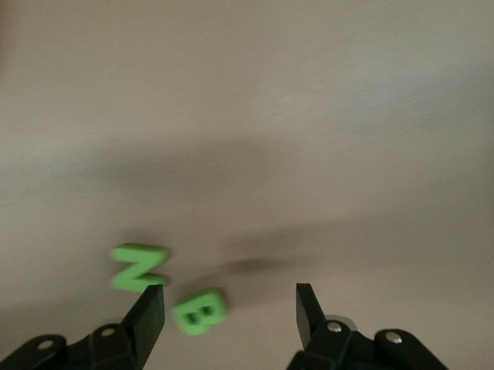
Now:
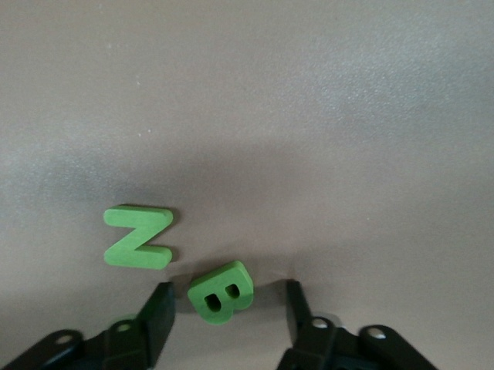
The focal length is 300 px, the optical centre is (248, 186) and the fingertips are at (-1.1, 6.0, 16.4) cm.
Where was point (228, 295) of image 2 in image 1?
[205, 314]
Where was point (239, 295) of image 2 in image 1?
[214, 314]
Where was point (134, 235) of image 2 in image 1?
[134, 267]
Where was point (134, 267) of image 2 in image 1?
[133, 290]
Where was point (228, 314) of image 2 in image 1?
[205, 327]
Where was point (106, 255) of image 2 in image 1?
[111, 281]
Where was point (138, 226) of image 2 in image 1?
[138, 261]
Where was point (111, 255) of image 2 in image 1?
[115, 281]
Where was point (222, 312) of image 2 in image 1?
[201, 326]
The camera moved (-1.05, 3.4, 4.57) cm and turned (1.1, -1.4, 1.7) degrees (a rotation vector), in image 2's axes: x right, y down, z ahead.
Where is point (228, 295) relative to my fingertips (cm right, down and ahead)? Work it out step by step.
Same point in image 1: (205, 314)
Lens distortion: small
Without the rotation = (205, 314) rotated by (-1.1, 1.4, -1.7) degrees = (216, 322)
Parallax in y = 322 - 295 = 27 px
Pixels from centre = 322 - 186 = 136 px
Depth = (focal length * move down - pixels from centre * move ahead) / parallax = (300 * 3.4 - 136 * 4.57) / 27 = (1020 - 621.52) / 27 = 398.48 / 27 = 14.8 cm
Right of the camera = (x - centre x) * depth / focal length = (228 - 248) * 14.8 / 300 = -1.0 cm
Down from the camera = (y - centre y) * depth / focal length = (295 - 186) * 14.8 / 300 = 5.4 cm
Offset = (right, down, depth) - fingertips = (-1.0, 5.4, 14.8) - (-1.1, 6.0, 16.4) = (0.1, -0.6, -1.6) cm
Between the fingers? yes
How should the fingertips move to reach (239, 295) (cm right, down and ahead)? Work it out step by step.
Same point in image 1: (214, 314)
Lens distortion: small
Without the rotation = (214, 314) rotated by (-1.1, 1.4, -1.7) degrees = (225, 321)
Parallax in y = 321 - 295 = 26 px
Pixels from centre = 321 - 186 = 135 px
Depth = (focal length * move down - pixels from centre * move ahead) / parallax = (300 * 3.4 - 135 * 4.57) / 26 = (1020 - 616.95) / 26 = 403.05 / 26 = 15.5 cm
Right of the camera = (x - centre x) * depth / focal length = (239 - 248) * 15.5 / 300 = -0.5 cm
Down from the camera = (y - centre y) * depth / focal length = (295 - 186) * 15.5 / 300 = 5.6 cm
Offset = (right, down, depth) - fingertips = (-0.5, 5.6, 15.5) - (-1.1, 6.0, 16.4) = (0.6, -0.4, -0.9) cm
Between the fingers? yes
